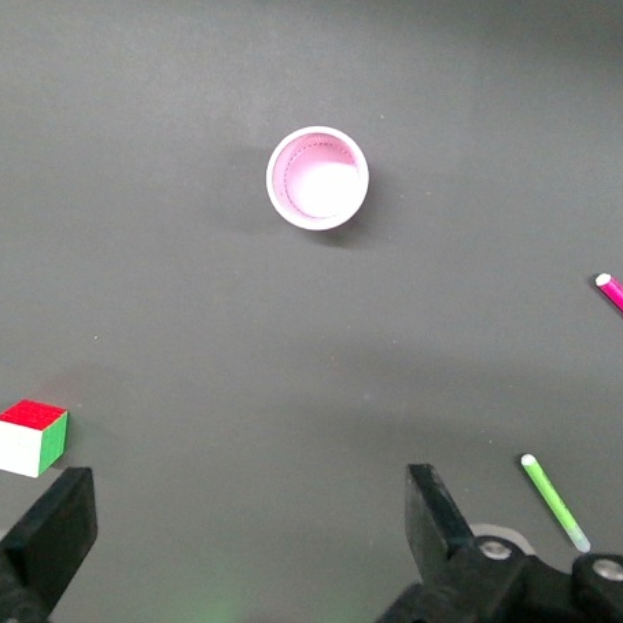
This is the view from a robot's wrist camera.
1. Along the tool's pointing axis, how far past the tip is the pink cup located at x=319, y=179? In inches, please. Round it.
16 inches.
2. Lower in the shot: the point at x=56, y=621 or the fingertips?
The point at x=56, y=621.
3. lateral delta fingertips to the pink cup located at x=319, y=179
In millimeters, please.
Right by 44 millimeters.
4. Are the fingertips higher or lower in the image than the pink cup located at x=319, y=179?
Lower.
